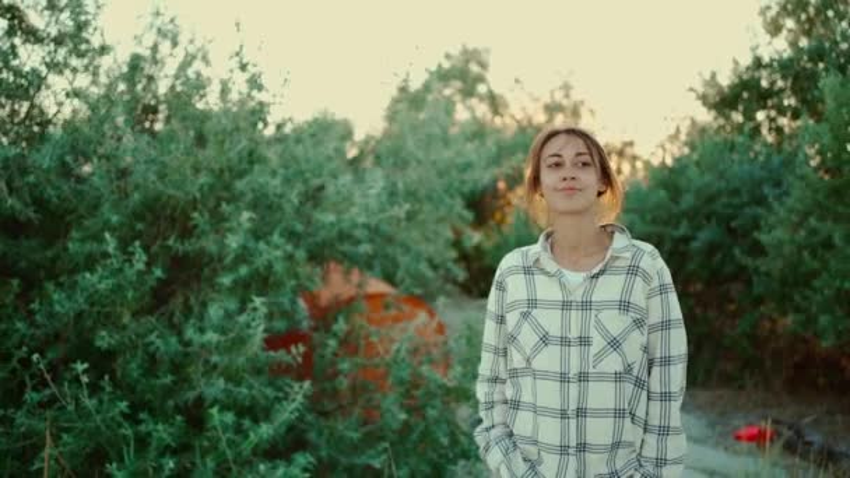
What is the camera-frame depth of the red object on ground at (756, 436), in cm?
572.3
